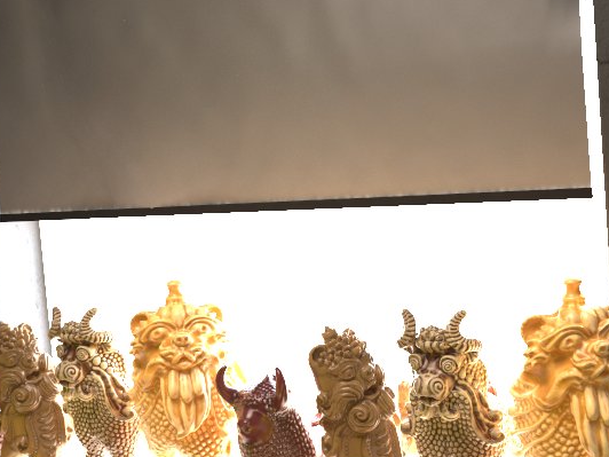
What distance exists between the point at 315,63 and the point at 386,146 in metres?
0.34

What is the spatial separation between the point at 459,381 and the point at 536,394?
0.20 metres

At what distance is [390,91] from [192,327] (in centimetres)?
93

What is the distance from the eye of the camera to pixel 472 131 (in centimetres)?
292

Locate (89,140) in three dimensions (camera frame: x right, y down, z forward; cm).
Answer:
(-75, -31, 358)

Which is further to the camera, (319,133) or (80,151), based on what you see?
(80,151)

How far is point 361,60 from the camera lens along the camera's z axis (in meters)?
3.05

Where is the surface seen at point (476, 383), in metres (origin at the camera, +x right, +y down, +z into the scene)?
(0.41, 0.36, 2.38)

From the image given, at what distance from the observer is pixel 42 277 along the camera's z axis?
4.09 m

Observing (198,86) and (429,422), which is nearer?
(429,422)

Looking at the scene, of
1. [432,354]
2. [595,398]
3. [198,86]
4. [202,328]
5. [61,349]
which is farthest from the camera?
[198,86]

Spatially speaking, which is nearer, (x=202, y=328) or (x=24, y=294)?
(x=202, y=328)

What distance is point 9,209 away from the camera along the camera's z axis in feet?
12.4

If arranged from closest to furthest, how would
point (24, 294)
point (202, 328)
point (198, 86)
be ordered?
1. point (202, 328)
2. point (198, 86)
3. point (24, 294)

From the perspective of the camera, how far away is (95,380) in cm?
286

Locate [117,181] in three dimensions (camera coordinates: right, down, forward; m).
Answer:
(-0.65, -0.16, 3.53)

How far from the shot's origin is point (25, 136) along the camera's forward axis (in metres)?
3.69

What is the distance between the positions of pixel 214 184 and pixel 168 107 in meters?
0.30

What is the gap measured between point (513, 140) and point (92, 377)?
136 centimetres

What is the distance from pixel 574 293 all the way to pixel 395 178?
934 mm

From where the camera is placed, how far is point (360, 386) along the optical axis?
246 cm

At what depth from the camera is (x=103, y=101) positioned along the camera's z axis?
3.48 metres

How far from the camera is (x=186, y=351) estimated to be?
8.62ft
